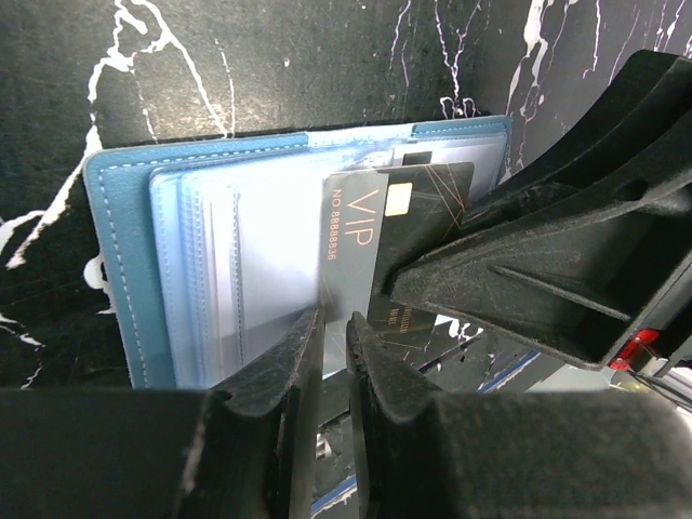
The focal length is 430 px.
Input: distance camera the spot at (675, 136)
(Unit: millimetres) Number only.
Output: 123
Input: What's the distance to the spot at (130, 268) from the camera position (millimetres)? Number only.
Output: 108
Input: Does the camera see the spot at (479, 184) from a shorter distance than the spot at (411, 177)?
Output: Nope.
Input: Report the depth value at the spot at (427, 107). (Unit: millimetres) Number only.
Output: 151
Input: how far apart the spot at (620, 88) and the spot at (427, 107)
(Unit: millimetres) Number only.
Output: 70
